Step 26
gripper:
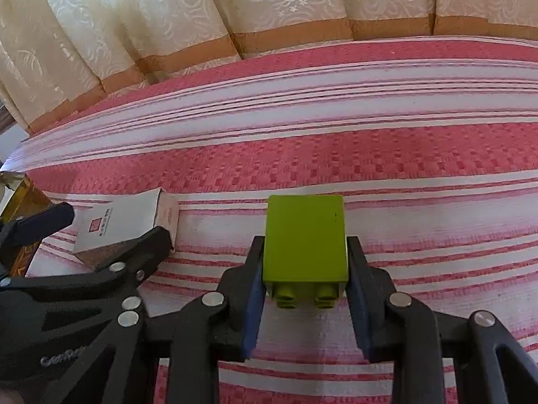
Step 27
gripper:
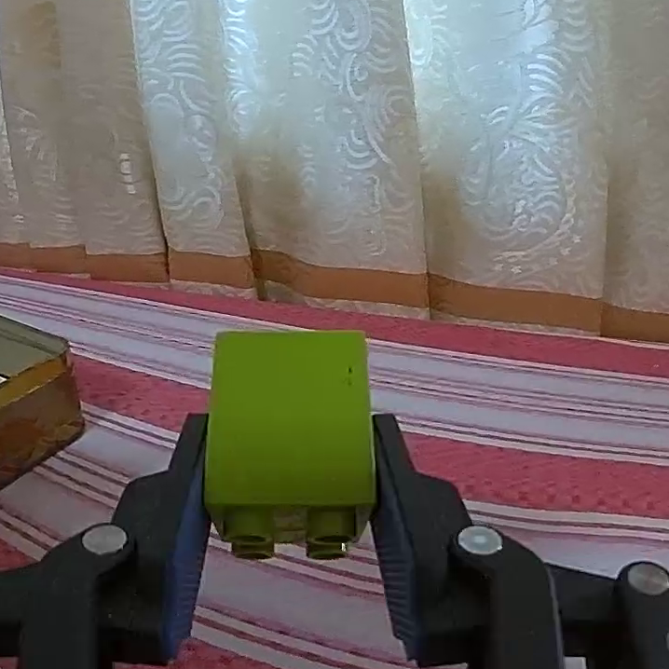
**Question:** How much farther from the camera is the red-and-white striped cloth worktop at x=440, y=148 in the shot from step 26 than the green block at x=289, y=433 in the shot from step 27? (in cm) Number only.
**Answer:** 7.7

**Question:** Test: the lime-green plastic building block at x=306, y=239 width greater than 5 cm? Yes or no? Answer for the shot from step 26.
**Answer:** no

